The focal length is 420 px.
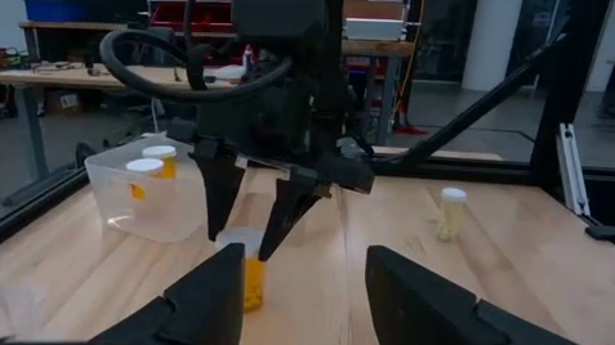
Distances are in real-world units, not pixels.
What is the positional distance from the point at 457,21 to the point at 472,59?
509mm

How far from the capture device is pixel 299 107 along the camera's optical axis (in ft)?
1.053

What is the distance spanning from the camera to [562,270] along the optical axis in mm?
474

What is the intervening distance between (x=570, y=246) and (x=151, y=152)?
547mm

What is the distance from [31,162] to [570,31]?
3354mm

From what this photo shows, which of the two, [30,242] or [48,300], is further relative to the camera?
[30,242]

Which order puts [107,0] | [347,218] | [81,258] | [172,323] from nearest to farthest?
[172,323], [81,258], [347,218], [107,0]

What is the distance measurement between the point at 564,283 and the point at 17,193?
3284 millimetres

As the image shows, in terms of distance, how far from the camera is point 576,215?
62.1 cm

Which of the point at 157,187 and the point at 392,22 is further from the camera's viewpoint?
the point at 392,22

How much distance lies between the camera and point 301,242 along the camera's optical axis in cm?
49.0

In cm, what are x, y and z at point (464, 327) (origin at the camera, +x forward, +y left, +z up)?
(6.5, -2.4, -2.4)

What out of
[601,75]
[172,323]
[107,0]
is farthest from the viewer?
[601,75]

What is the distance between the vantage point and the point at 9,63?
9.137 ft

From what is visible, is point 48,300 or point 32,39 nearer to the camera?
point 48,300

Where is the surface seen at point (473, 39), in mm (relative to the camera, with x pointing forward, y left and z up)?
(5345, -2017, 1623)

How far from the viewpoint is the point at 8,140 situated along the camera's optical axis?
3920 millimetres

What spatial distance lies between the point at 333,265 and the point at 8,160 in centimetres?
396.8

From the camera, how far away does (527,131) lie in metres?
4.196

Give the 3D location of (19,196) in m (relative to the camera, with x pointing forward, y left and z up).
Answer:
(2.741, 2.008, -0.164)

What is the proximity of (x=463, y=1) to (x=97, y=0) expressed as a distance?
426.1 cm

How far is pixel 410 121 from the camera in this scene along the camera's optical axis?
14.712 ft

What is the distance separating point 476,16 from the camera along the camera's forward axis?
5274 mm
